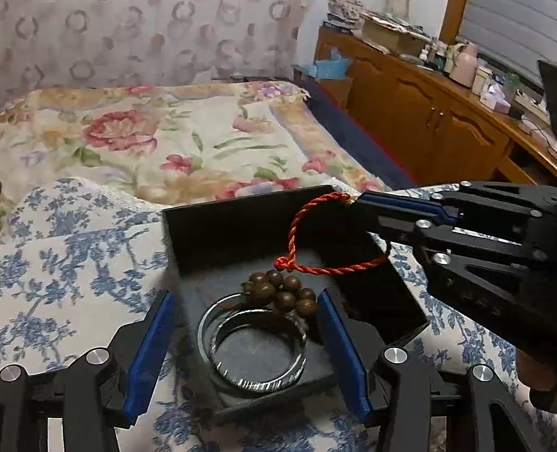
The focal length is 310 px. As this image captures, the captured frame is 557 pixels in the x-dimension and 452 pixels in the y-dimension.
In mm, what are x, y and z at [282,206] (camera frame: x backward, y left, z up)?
(-226, -3, 14)

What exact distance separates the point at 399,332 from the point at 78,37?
2.011 m

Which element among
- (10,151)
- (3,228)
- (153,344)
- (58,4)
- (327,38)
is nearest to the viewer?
(153,344)

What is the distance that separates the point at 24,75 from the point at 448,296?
2157 millimetres

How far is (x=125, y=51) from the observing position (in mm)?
1496

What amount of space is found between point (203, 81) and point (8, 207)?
165.3cm

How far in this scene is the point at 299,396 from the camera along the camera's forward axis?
0.159m

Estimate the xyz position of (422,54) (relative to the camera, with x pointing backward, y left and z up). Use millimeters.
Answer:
(-1466, -854, 971)

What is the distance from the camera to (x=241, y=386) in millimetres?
159

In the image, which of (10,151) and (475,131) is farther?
(475,131)

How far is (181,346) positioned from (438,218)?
17.0 cm

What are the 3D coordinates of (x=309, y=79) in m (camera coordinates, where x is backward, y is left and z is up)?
(-1.691, -0.200, 0.854)

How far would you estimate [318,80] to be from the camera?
166.9 centimetres

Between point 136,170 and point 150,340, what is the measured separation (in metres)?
0.734

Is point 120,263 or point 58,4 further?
point 58,4

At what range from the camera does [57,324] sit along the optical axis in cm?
16.8

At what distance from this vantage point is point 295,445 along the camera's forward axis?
0.496ft

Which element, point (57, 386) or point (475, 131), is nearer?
point (57, 386)

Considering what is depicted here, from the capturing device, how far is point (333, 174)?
2.814 feet

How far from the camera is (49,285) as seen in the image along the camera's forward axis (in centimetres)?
18.6

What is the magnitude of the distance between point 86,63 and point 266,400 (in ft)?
6.620

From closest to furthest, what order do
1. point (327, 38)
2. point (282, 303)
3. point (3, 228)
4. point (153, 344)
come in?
point (153, 344) → point (282, 303) → point (3, 228) → point (327, 38)

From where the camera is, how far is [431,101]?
1.310m
